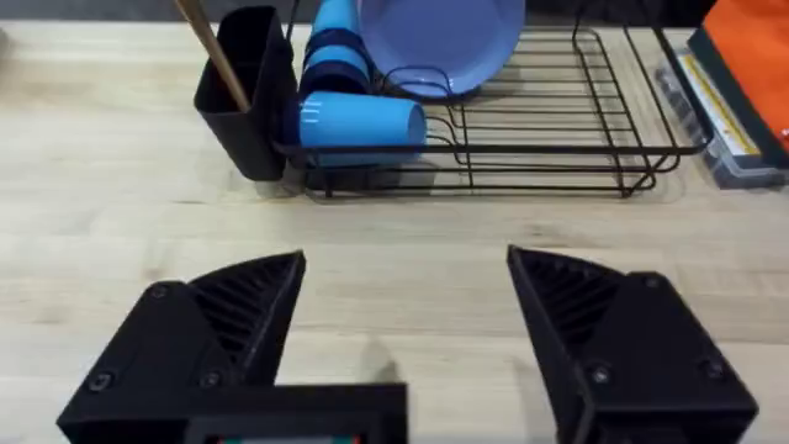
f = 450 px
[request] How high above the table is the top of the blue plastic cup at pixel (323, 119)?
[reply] approximately 4.3 in
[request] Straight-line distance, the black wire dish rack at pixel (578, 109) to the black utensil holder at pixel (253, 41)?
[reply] approximately 15.0 in
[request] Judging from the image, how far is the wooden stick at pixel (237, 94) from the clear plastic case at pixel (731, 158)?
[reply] approximately 19.4 in
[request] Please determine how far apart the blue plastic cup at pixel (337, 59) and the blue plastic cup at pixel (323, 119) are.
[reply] approximately 3.4 in
